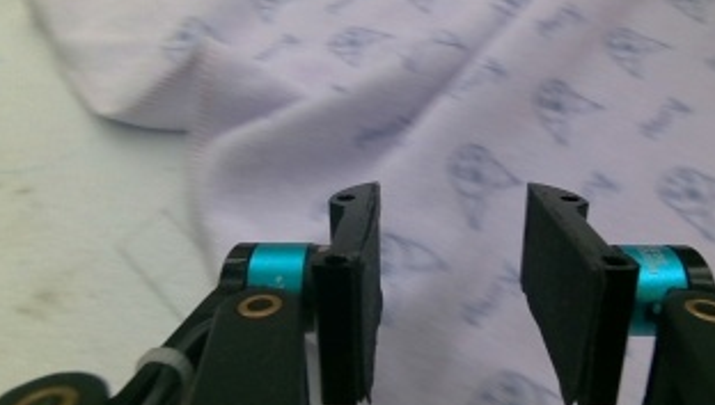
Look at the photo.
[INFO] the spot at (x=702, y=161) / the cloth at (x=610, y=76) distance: 0.054 m
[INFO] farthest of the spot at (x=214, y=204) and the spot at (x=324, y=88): the spot at (x=324, y=88)
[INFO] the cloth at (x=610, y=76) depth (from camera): 0.206 m
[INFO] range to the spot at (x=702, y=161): 0.174 m
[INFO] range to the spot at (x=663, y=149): 0.179 m
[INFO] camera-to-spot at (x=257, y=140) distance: 0.208 m
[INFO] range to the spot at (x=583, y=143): 0.186 m
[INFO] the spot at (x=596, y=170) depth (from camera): 0.178 m
